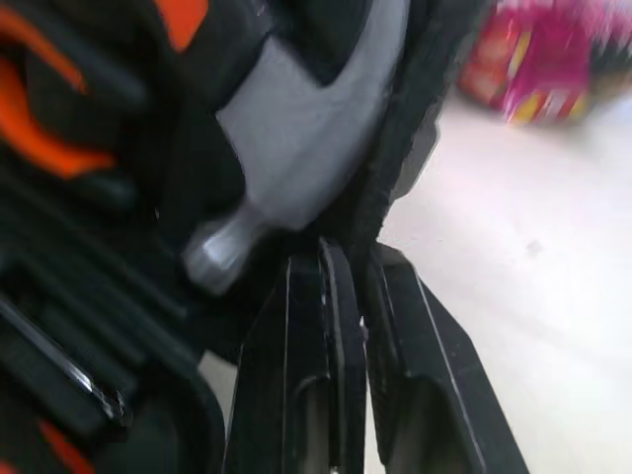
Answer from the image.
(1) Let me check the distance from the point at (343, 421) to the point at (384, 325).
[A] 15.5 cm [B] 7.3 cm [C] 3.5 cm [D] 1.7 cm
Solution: [D] 1.7 cm
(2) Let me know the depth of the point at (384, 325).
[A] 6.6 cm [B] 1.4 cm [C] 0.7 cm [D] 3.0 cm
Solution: [A] 6.6 cm
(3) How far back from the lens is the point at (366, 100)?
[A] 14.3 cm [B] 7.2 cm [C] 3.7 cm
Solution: [B] 7.2 cm
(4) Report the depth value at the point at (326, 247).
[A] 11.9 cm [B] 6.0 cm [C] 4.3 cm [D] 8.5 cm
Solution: [D] 8.5 cm
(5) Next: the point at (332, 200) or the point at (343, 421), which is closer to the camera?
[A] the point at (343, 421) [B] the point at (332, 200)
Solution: [A] the point at (343, 421)
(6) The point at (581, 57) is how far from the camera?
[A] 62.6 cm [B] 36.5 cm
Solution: [B] 36.5 cm
